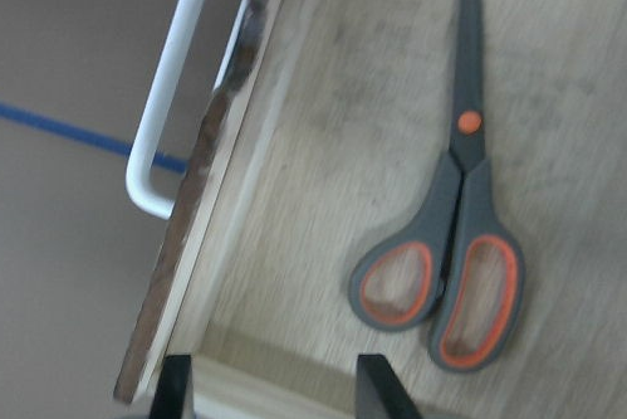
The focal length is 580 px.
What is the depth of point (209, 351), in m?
0.298
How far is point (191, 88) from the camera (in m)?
0.414
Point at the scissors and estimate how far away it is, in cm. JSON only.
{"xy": [452, 264], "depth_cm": 27.0}
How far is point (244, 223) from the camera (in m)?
0.291
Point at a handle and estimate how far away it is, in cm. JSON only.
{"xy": [474, 321], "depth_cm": 27.7}
